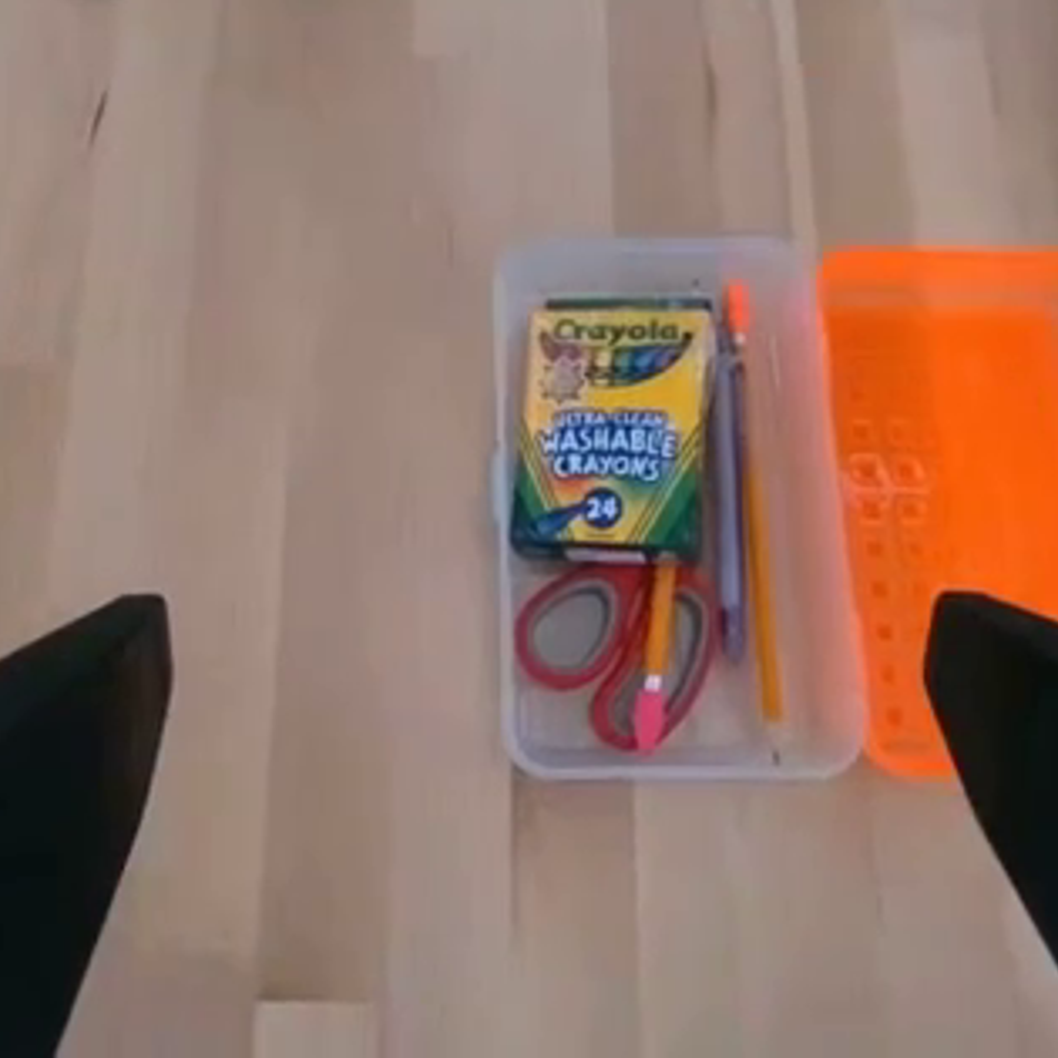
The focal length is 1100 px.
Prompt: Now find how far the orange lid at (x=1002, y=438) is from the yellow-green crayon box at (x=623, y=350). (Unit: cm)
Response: around 17.9 cm

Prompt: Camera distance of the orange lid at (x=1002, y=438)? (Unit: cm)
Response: around 47.1 cm

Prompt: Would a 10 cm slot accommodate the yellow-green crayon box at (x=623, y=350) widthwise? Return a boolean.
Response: true

